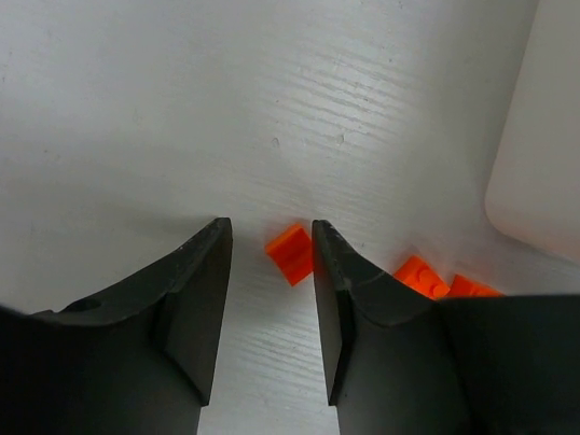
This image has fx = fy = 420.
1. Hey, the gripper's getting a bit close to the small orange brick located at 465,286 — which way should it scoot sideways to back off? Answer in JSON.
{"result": "left"}
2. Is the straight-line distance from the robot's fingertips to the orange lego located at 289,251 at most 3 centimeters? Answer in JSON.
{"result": true}
